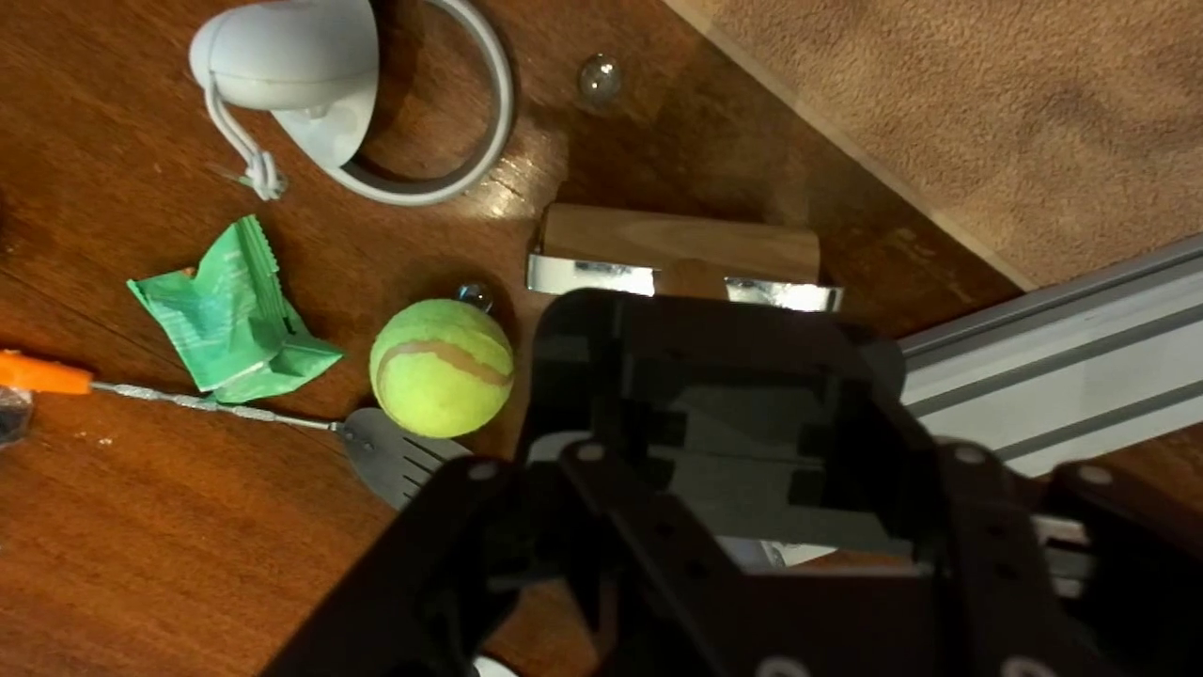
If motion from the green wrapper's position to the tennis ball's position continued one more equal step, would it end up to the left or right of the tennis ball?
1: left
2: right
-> 2: right
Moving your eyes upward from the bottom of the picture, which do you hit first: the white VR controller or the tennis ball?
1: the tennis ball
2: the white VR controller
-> 1: the tennis ball
